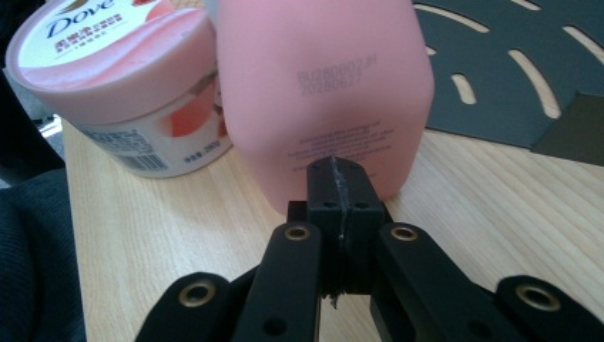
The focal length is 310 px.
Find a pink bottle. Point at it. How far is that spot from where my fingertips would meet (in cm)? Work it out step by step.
Where the fingertips would meet: pixel (325, 194), depth ≈ 11.2 cm
Pink bottle: pixel (328, 81), depth ≈ 10.0 cm
Ahead = object depth - fingertip depth = 10.0 - 11.2 = -1.2 cm
Right of the fingertips ≈ 0.0 cm
Down from the fingertips ≈ -3.7 cm
Distance = √(ahead² + right² + down²) = √((-1.2)² + 0.0² + (-3.7)²) = 3.9 cm
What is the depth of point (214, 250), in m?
0.150
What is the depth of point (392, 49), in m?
0.096
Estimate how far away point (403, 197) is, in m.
0.150
